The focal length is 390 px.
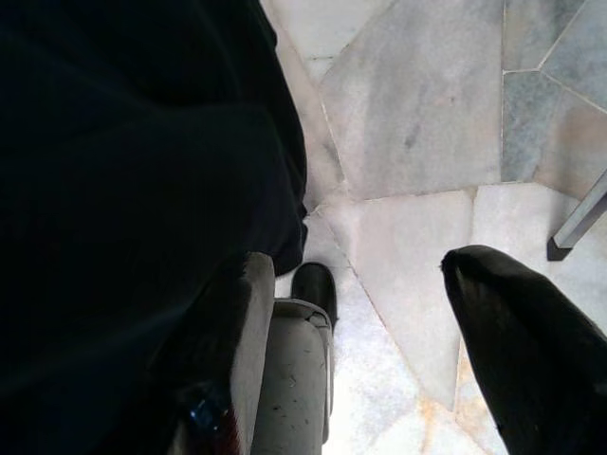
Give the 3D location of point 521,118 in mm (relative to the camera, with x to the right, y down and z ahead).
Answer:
(338, -157, 594)

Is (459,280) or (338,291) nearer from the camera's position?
(459,280)

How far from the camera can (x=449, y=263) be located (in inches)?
3.83

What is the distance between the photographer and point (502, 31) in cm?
59.7

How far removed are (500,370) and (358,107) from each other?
585 mm

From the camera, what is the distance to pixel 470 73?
0.602 metres

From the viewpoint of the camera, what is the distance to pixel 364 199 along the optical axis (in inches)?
24.28

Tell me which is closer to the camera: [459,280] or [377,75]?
[459,280]

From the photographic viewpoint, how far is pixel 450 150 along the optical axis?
1.983ft

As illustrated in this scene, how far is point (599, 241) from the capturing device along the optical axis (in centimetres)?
58.4

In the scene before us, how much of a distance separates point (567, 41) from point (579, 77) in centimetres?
5.8

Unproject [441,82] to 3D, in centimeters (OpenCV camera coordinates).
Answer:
(21.8, -21.5, 60.6)

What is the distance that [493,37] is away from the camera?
1.963 feet

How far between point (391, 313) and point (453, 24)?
46.9 centimetres

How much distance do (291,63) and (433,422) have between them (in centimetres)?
62.5

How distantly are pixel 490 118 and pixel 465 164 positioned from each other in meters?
0.082

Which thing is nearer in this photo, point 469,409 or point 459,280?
point 459,280

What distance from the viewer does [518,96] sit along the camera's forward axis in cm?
59.5

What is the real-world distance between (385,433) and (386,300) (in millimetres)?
218

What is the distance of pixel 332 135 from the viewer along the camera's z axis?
623 millimetres

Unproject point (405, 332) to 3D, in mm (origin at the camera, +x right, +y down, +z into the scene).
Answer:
(162, 181, 608)
